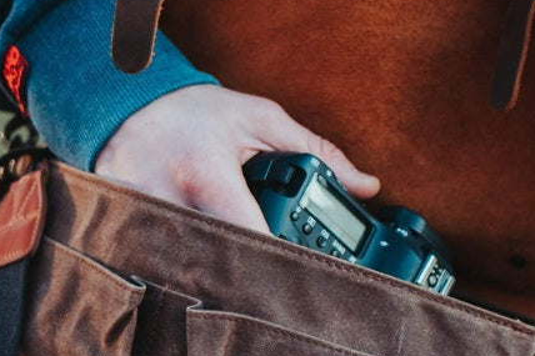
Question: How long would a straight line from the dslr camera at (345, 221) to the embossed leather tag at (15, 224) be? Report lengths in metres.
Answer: 0.182

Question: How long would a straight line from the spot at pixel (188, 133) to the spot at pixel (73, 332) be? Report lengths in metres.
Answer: 0.120

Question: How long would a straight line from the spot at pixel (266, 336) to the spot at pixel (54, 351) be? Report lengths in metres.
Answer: 0.128

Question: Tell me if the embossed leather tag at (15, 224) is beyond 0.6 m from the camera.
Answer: Yes

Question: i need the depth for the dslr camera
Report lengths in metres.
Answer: 0.861

